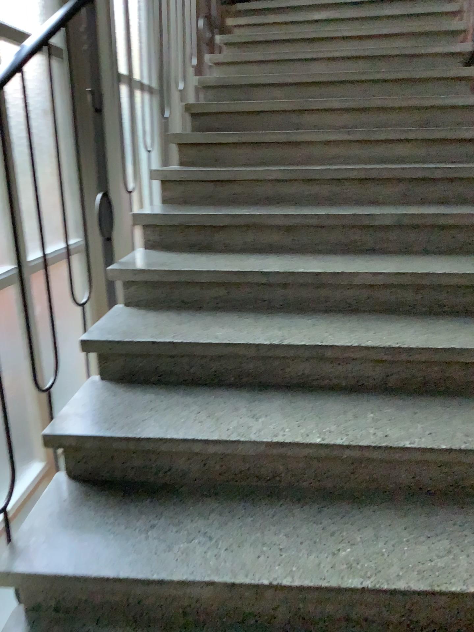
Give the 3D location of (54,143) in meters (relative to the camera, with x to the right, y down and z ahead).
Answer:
(-0.89, -0.82, 2.58)

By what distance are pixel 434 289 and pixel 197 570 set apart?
1.23 meters

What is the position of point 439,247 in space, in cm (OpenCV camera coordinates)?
(79, -24, 202)

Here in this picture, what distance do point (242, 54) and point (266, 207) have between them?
1844 millimetres

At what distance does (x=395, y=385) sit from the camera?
1632 mm

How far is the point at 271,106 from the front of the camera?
303 centimetres

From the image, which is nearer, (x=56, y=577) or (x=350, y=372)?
(x=56, y=577)

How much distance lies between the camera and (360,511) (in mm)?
1342

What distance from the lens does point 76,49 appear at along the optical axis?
8.11ft

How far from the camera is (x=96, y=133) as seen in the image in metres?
2.41

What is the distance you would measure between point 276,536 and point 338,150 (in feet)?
6.17

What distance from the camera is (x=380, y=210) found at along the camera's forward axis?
2115 mm

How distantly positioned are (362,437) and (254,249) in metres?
0.98

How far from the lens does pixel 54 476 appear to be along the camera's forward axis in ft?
4.89

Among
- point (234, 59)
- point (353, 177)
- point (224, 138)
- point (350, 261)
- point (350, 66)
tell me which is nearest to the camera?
point (350, 261)

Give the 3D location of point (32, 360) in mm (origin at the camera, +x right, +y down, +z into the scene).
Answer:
(-629, 159, 1617)

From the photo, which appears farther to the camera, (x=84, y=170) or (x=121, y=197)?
(x=84, y=170)

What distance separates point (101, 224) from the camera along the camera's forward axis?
2.40 metres

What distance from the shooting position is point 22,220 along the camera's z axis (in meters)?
2.48

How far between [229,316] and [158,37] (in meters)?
1.79

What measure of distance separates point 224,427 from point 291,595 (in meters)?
0.44

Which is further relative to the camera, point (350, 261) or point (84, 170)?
point (84, 170)

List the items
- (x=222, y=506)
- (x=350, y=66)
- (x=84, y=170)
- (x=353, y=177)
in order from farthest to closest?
1. (x=350, y=66)
2. (x=84, y=170)
3. (x=353, y=177)
4. (x=222, y=506)
